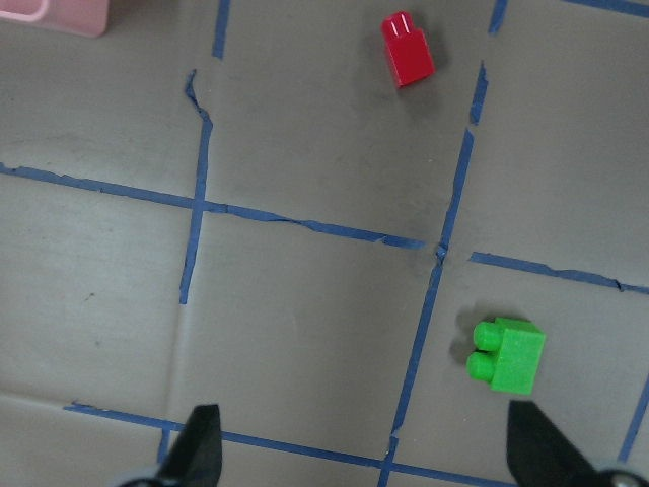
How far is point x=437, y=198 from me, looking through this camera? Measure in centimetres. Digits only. 44.3
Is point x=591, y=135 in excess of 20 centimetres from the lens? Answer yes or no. Yes.
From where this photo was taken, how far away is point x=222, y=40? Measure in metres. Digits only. 0.420
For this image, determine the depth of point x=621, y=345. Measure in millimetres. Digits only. 467
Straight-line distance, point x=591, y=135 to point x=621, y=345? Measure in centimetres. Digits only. 21.0
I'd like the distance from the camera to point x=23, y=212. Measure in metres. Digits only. 0.459
